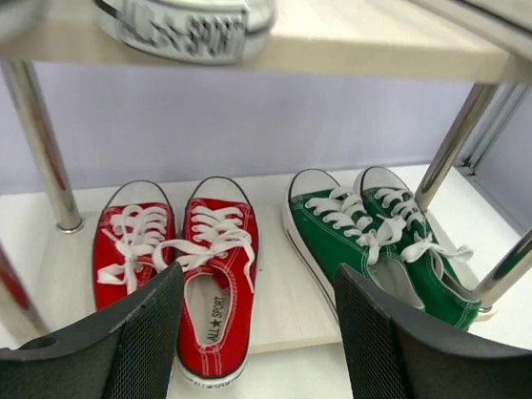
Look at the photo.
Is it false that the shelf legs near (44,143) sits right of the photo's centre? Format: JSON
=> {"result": "yes"}
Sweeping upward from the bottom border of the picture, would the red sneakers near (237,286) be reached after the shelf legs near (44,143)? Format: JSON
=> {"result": "no"}
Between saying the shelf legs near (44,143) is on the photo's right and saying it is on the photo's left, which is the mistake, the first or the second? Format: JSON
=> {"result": "the first"}
